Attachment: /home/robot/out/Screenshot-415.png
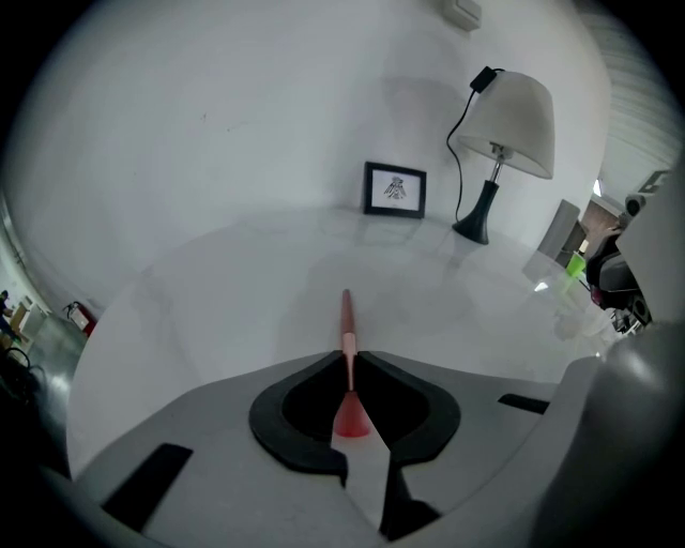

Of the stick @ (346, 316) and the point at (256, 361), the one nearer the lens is the point at (256, 361).
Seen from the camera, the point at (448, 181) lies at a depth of 35 cm.
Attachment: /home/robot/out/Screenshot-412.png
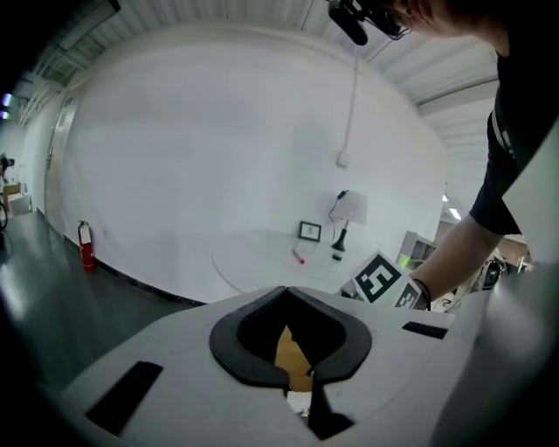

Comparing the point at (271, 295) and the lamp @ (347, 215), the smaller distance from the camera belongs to the point at (271, 295).
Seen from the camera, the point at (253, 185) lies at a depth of 76 cm.
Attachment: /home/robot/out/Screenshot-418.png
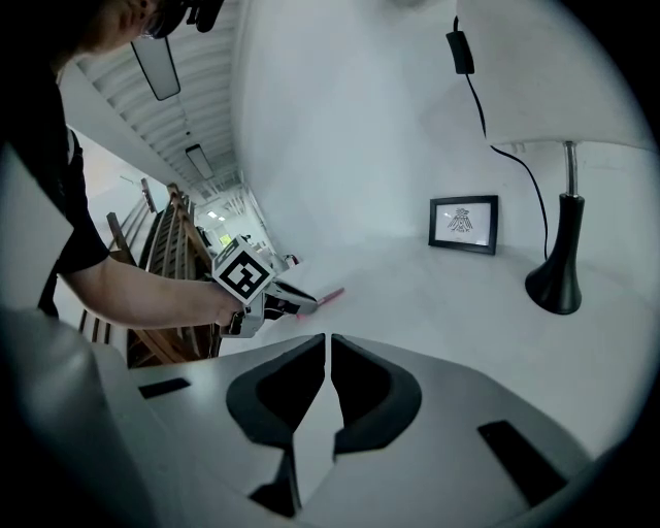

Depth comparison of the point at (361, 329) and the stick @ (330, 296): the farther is the stick @ (330, 296).
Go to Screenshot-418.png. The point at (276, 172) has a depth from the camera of 110 cm.
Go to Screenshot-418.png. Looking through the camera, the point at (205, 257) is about 226 cm away.
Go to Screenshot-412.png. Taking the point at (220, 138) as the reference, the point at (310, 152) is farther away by 11 cm.
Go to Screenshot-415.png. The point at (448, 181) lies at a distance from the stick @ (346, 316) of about 44 cm.
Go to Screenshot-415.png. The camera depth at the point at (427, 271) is 20 cm.
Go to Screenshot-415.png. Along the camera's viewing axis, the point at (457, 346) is 12 cm out.
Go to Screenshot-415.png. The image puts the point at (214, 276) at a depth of 16 cm.
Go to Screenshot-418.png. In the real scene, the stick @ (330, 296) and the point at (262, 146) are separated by 139 cm, point to point.
